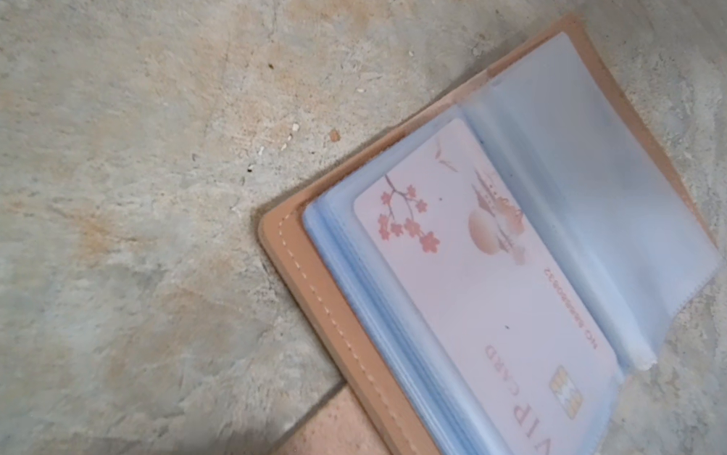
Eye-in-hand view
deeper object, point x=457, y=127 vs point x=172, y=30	Point x=457, y=127
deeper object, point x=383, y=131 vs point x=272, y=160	Point x=383, y=131
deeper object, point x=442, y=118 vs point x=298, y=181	Point x=442, y=118
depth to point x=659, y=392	7.3 inches
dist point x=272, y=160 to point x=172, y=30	1.5 inches
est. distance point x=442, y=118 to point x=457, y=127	0.2 inches
